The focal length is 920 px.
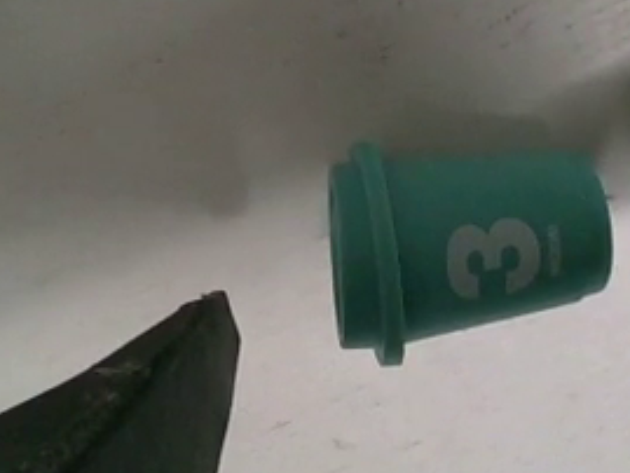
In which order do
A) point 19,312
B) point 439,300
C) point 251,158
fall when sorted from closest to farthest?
point 439,300, point 251,158, point 19,312

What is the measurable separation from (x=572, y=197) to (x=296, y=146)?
5.0cm

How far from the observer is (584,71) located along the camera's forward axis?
152 mm

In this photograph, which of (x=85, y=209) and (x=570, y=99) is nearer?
(x=570, y=99)

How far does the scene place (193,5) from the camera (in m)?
0.153

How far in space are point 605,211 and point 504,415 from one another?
6.4 centimetres

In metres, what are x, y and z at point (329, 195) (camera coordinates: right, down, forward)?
(0.003, -0.008, 0.169)

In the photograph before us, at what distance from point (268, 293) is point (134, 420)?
0.250 feet

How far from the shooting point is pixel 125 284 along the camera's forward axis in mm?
183

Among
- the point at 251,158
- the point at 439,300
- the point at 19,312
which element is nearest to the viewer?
the point at 439,300

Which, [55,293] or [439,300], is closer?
[439,300]

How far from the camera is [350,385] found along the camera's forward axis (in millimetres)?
190

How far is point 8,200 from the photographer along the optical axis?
17.5cm

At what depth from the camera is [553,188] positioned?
5.57 inches

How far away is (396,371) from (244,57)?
2.81 inches

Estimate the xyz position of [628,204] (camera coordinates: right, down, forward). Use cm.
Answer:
(5.7, -0.6, 16.4)

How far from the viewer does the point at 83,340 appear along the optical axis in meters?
0.190

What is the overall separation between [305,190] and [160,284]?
0.035 meters

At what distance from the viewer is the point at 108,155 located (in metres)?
0.169

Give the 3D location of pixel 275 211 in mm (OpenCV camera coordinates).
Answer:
(-7, -5, 171)

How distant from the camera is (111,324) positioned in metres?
0.187

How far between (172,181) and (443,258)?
2.25 inches

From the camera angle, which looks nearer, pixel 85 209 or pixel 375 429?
pixel 85 209
